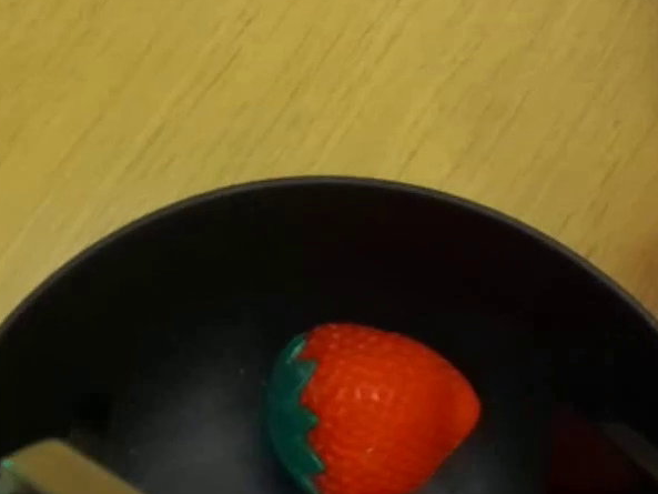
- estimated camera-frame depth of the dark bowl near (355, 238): 0.190 meters
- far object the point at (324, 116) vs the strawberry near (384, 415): the point at (324, 116)
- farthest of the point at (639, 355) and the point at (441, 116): the point at (441, 116)
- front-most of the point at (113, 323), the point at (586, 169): the point at (113, 323)
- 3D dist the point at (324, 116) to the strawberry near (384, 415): 0.100 meters
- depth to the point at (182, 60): 0.252 meters
